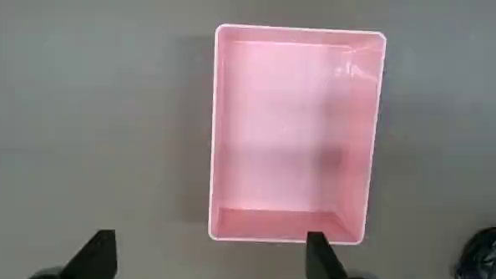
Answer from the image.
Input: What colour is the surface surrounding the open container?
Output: The surface is grey.
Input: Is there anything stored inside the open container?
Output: No, the container is empty.
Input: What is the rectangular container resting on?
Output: The container is resting on a plain, smooth surface.
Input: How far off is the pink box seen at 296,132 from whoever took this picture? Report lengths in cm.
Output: 57.2
